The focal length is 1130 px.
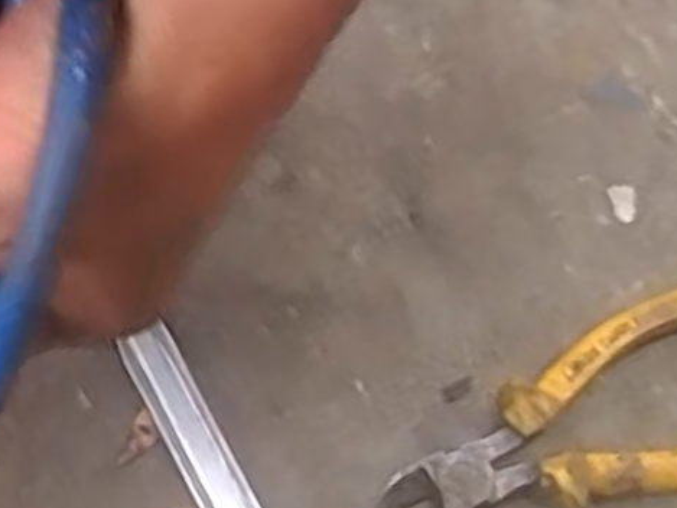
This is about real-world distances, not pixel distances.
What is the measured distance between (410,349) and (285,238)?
0.059 meters

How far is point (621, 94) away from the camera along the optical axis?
43.6 cm

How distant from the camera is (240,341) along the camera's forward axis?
1.219 feet

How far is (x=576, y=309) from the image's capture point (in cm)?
39.1

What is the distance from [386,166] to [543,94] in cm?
6.8

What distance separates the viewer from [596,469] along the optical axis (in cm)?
34.9

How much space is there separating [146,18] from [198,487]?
192 millimetres

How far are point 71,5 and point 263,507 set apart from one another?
203mm

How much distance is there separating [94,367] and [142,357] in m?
0.016

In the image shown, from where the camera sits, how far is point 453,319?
38.5 centimetres

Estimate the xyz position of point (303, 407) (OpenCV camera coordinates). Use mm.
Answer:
(-11, 50, 363)

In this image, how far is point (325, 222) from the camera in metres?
0.397

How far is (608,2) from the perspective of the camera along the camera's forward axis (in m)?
0.457

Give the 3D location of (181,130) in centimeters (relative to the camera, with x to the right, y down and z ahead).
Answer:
(-2.7, -2.1, 19.0)

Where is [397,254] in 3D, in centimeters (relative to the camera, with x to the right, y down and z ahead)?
(2.0, 0.1, 39.3)

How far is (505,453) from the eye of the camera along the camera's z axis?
350mm

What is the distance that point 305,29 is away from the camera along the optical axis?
19.5cm
